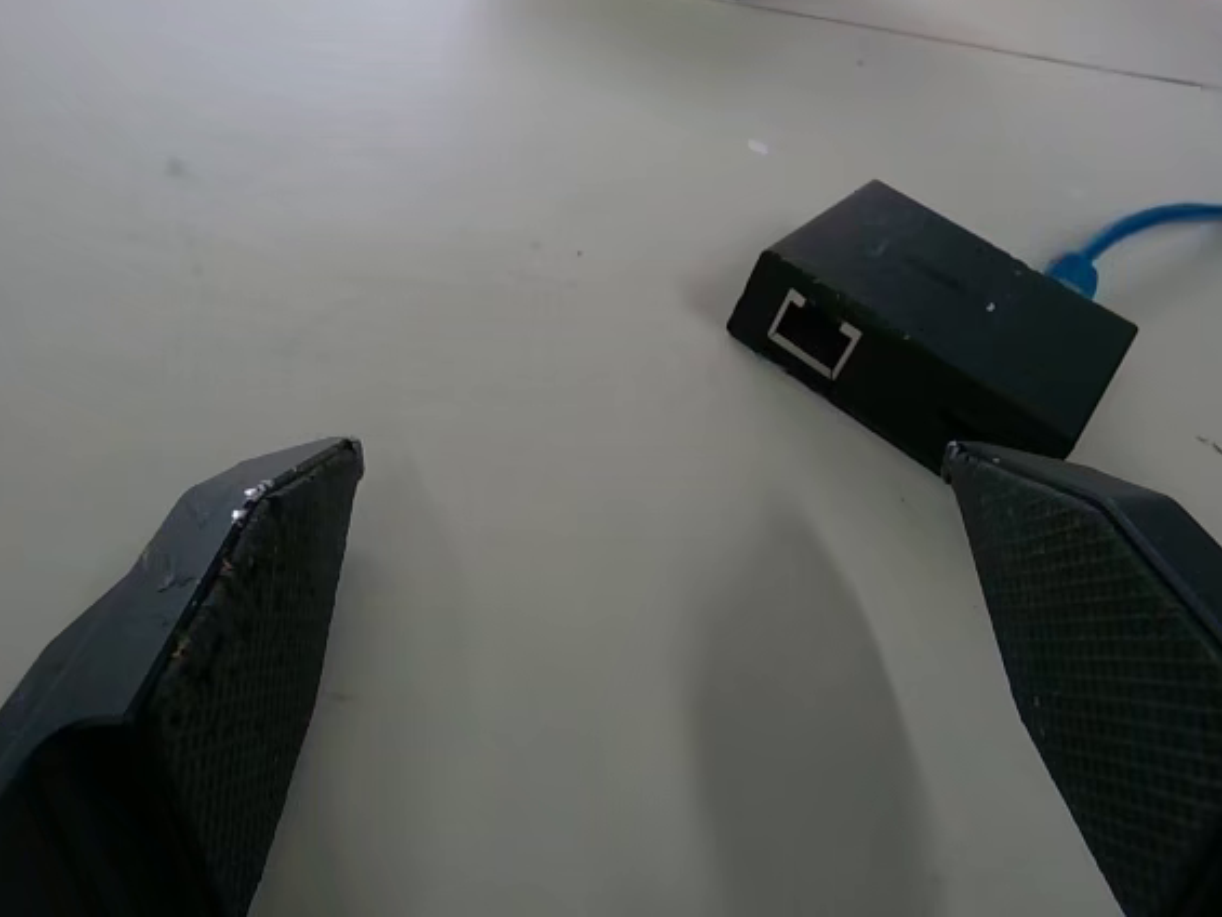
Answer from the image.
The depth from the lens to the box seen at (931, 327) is 5.4 in.
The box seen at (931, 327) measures 2.2 in across.
